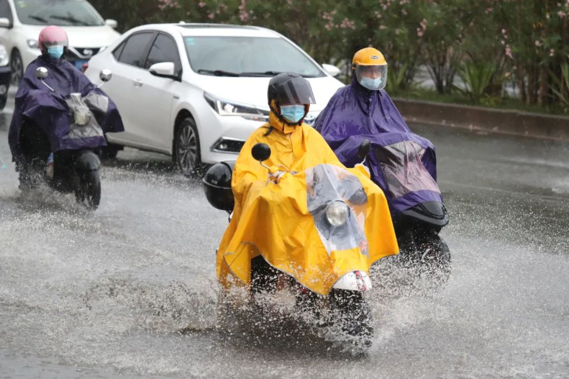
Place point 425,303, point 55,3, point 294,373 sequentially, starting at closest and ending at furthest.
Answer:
point 294,373 → point 425,303 → point 55,3

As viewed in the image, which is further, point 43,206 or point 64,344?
point 43,206

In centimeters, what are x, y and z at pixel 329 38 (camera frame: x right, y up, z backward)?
(74, 251, -3703)

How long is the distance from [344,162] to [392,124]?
910mm

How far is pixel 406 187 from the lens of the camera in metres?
13.2

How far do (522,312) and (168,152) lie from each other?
11095mm

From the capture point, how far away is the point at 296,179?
11363mm

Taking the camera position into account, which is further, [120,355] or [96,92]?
[96,92]

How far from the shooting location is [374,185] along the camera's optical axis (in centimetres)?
1154

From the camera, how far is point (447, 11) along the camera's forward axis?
34.0 metres

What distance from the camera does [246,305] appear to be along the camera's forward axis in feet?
39.9

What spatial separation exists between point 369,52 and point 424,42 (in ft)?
70.4

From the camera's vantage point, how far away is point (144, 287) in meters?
13.7

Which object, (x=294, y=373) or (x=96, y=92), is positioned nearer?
(x=294, y=373)

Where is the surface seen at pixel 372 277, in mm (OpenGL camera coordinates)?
(534, -534, -13573)

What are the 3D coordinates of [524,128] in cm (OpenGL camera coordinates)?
(324, 82, -3008)

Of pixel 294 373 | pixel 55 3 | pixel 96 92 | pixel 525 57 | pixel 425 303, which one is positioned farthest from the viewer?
pixel 55 3

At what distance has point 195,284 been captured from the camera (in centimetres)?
1380

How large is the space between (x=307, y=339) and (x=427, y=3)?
76.8 ft

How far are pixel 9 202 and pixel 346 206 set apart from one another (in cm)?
903

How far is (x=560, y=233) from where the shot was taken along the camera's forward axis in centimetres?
1762

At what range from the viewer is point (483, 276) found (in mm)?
14524

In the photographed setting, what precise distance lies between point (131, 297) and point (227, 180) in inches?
42.0
